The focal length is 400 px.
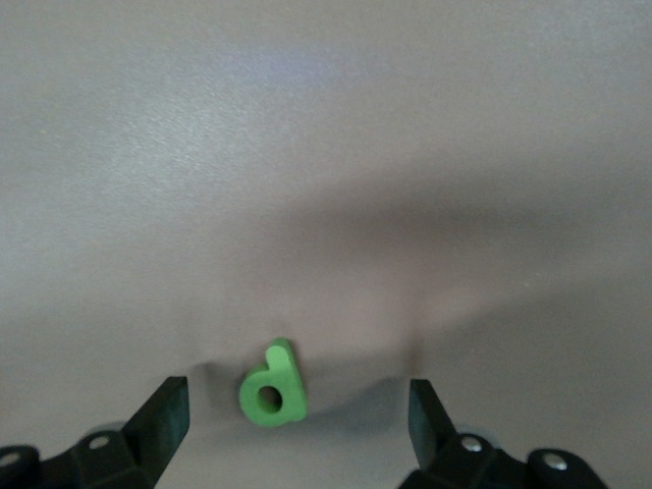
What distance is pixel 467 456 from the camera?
0.10 metres

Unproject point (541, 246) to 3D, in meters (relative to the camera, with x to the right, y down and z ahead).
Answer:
(0.078, 0.000, 0.145)

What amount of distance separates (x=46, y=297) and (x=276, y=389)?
100 millimetres

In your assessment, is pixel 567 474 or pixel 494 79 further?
pixel 494 79

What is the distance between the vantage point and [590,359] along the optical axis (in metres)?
0.15

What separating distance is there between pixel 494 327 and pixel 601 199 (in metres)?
0.06

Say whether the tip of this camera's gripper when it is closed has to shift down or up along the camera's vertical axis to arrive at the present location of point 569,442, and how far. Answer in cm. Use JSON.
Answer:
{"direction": "down", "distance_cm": 2.0}

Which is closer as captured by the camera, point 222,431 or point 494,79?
point 494,79

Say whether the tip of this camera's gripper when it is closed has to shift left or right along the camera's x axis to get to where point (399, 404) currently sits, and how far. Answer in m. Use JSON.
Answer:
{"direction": "right", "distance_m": 0.039}

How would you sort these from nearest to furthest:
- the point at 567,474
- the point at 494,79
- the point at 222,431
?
the point at 567,474 → the point at 494,79 → the point at 222,431

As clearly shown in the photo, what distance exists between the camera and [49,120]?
0.14 meters

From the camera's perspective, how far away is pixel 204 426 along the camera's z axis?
0.16 metres

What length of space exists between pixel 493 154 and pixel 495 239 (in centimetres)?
3.1

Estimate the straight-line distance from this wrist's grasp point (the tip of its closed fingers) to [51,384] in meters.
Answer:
0.11

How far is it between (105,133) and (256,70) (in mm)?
61

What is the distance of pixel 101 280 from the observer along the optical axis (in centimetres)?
15.5

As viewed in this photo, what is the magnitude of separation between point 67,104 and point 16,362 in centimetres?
10.8

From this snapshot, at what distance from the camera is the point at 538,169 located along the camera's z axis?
0.459 feet

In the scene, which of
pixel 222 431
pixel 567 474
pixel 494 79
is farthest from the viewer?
pixel 222 431

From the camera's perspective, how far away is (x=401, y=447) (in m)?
0.16

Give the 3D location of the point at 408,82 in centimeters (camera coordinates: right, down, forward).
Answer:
(2.8, -5.7, 13.7)

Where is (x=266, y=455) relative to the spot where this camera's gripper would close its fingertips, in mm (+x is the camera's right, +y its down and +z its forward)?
(-15, 29, 2)

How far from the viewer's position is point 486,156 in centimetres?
14.0

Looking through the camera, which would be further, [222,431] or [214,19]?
[222,431]

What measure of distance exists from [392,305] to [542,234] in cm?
6.1

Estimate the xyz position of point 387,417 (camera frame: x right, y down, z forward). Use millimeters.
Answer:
(24, 70, 160)

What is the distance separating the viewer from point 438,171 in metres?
0.14
